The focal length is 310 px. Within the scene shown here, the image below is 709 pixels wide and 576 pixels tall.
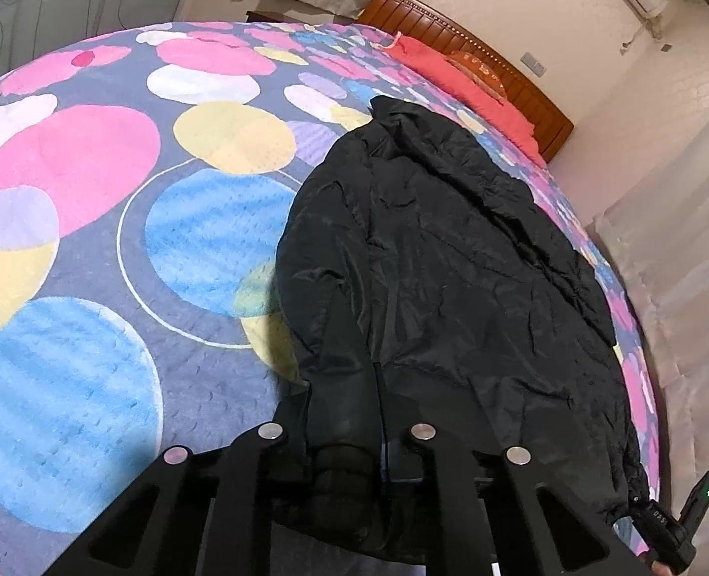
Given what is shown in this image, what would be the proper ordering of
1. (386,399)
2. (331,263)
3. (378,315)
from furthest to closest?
(378,315)
(331,263)
(386,399)

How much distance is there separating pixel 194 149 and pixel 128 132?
0.06m

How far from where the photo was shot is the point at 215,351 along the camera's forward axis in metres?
0.12

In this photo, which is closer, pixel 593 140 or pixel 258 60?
pixel 258 60

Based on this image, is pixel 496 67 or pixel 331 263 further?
pixel 496 67

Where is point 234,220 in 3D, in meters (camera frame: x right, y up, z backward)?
(-0.069, 0.039, -0.166)

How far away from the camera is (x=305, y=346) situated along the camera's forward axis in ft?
0.36

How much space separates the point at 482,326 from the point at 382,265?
3.43 inches

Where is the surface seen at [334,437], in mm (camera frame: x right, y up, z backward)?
(-5, -39, -75)

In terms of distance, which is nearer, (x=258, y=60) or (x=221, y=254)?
(x=221, y=254)

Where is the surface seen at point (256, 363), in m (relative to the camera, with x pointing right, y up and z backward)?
(-0.043, -0.033, -0.128)

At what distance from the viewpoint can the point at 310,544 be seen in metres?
0.09

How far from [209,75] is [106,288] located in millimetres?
274

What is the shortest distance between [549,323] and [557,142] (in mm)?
1935

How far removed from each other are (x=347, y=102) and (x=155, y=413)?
0.41 meters

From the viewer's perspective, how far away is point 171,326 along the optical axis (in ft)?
0.38

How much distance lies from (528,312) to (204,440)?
0.915ft

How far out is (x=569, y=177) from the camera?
136.7cm

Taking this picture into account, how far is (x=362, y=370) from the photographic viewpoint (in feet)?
0.32

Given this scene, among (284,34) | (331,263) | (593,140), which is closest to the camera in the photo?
(331,263)

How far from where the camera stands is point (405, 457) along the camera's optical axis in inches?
2.76

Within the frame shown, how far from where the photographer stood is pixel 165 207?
146 millimetres

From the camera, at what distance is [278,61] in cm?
36.8
